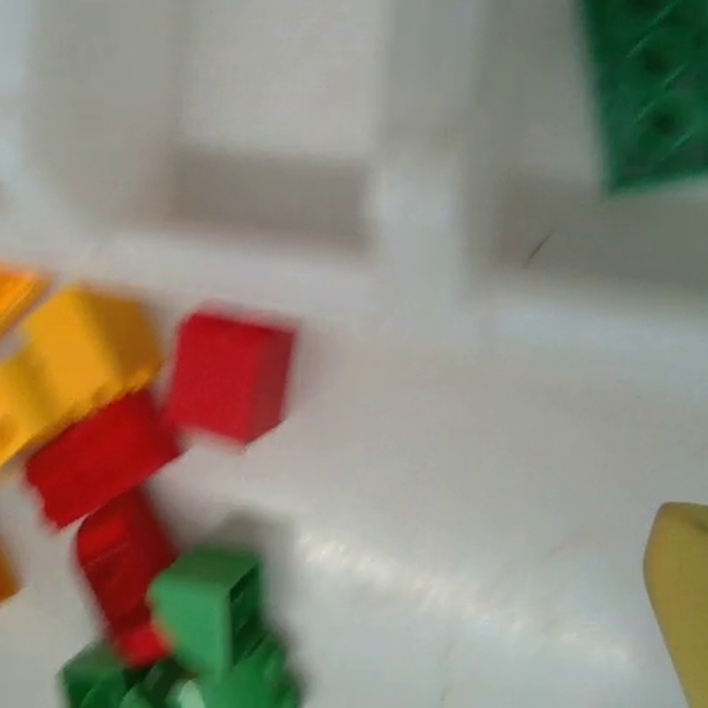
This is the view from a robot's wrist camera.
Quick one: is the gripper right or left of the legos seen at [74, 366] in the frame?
right
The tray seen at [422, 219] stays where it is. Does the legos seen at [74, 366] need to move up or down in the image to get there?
up
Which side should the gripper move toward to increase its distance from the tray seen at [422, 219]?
left
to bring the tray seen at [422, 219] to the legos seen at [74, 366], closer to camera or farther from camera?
farther
